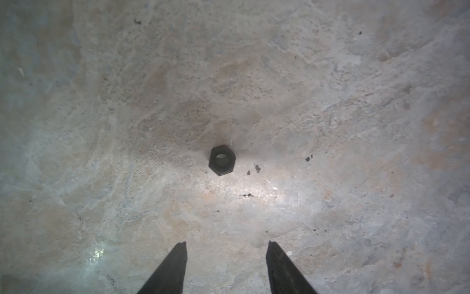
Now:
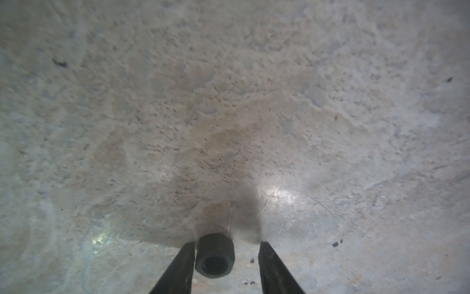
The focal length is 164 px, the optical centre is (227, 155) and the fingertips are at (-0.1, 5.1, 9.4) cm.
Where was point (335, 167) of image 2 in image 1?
[300, 93]
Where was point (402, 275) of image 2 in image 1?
[362, 191]
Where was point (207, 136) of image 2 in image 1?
[217, 69]
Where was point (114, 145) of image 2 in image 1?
[161, 74]
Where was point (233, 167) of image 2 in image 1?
[233, 92]
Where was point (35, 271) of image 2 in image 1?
[94, 177]
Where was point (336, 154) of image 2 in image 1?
[299, 83]
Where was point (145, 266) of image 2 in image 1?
[171, 175]
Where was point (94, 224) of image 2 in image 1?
[141, 135]
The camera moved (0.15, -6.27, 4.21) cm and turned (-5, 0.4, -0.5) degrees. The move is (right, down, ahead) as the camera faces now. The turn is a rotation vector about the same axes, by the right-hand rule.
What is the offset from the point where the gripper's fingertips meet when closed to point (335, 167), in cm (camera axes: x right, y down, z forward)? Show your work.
Match in image 1: (300, 93)
Lens distortion: small
Without the rotation = (300, 93) rotated by (5, -0.4, 0.5) degrees = (302, 77)
Disparity in y = 77 - 167 = -90 px
Pixels from centre = 77 - 155 = -78 px
Depth = (focal length · move down - pixels from centre · move ahead) / disparity = (164 · (-6.27) - (-78) · 4.21) / (-90) = (-1028.28 - (-328.38)) / (-90) = -699.9 / (-90) = 7.8 cm
Right of the camera = (x - centre x) · depth / focal length = (335 - 227) · 7.8 / 164 = 5.1 cm
Down from the camera = (y - centre y) · depth / focal length = (167 - 155) · 7.8 / 164 = 0.6 cm
Offset = (right, down, depth) - fingertips = (5.1, 0.6, 7.8) - (-0.1, 5.1, 9.4) = (5.2, -4.5, -1.6) cm
Is that point where the fingertips would close? no
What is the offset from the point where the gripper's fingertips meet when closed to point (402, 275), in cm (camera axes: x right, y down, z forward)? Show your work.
Match in image 1: (362, 191)
Lens distortion: small
Without the rotation = (362, 191) rotated by (5, -0.4, 0.5) degrees = (358, 177)
Disparity in y = 177 - 275 = -98 px
Pixels from centre = 177 - 155 = 22 px
Depth = (focal length · move down - pixels from centre · move ahead) / disparity = (164 · (-6.27) - 22 · 4.21) / (-98) = (-1028.28 - 92.62) / (-98) = -1120.9 / (-98) = 11.4 cm
Right of the camera ≈ 12.3 cm
Down from the camera ≈ 7.8 cm
Offset = (right, down, depth) - fingertips = (12.3, 7.8, 11.4) - (-0.1, 5.1, 9.4) = (12.4, 2.7, 2.0) cm
Is that point where the fingertips would close? no
